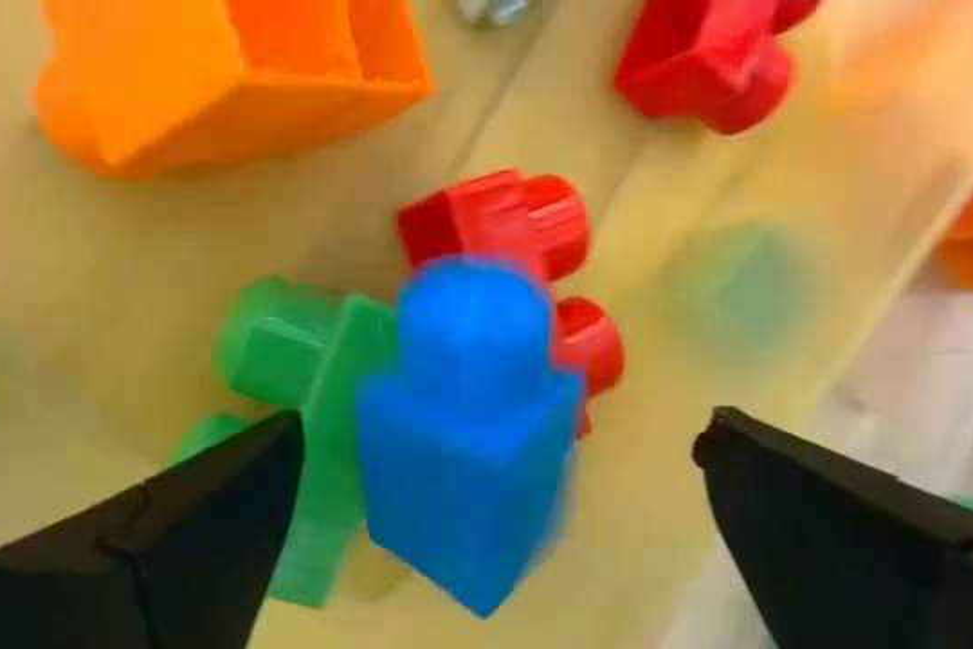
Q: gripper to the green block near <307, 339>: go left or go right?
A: Going by the photo, left.
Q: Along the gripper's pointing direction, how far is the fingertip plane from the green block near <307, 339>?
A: Still 1.1 cm.
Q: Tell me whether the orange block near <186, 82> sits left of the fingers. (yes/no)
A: yes
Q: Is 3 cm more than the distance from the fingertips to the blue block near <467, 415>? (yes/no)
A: yes
